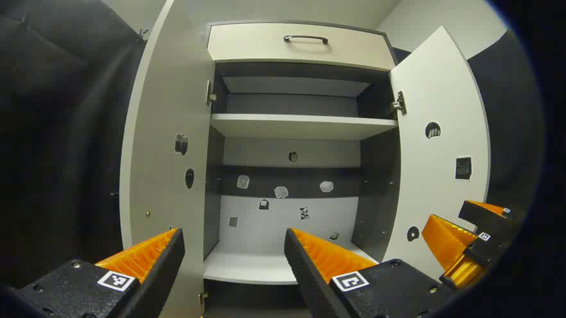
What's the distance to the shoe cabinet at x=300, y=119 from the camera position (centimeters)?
44.2 cm.
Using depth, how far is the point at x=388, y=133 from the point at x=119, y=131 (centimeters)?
100.6 cm.
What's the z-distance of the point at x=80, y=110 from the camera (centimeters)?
41.3 cm.
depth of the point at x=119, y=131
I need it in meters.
0.663 m.
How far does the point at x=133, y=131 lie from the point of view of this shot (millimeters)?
171 mm.
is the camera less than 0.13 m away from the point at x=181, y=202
No.
